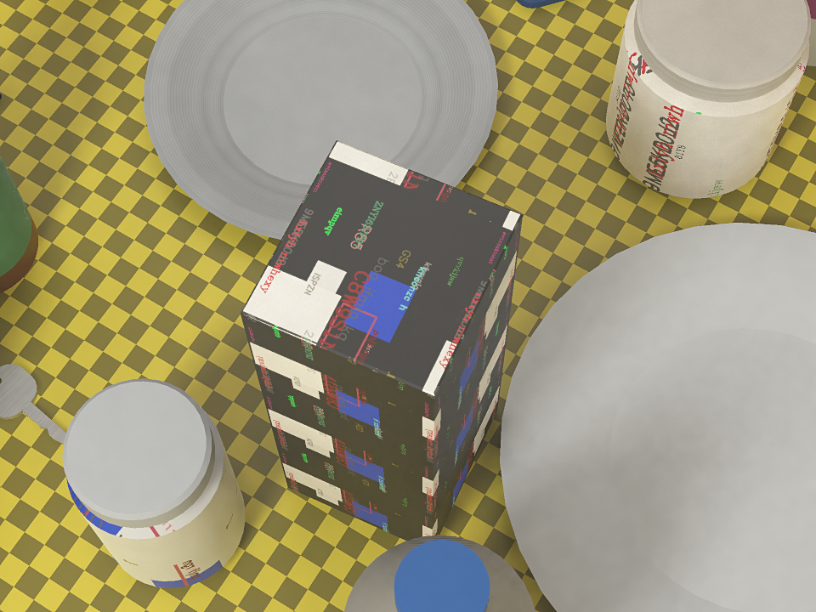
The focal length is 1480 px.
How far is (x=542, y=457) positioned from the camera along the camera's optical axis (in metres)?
0.69

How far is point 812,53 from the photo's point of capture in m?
0.78

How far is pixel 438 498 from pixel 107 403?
0.14 m

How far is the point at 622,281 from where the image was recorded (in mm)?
725

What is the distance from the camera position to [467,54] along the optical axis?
781mm

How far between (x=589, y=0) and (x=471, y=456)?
27.9 cm

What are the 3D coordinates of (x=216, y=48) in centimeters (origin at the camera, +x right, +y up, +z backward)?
(-10.2, 13.7, -79.0)

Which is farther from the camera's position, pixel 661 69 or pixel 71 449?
pixel 661 69

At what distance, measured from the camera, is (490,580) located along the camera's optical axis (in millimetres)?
499

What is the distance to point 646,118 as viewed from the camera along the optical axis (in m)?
0.71

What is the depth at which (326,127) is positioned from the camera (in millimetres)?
775

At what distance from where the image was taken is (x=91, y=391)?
71.9 centimetres

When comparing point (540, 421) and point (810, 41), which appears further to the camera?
point (810, 41)

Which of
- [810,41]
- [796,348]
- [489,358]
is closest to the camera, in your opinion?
[489,358]

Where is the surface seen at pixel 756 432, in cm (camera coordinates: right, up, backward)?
(16.5, -6.0, -70.3)

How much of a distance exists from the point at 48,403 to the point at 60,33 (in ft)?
0.71

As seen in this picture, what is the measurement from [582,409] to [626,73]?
0.16 m
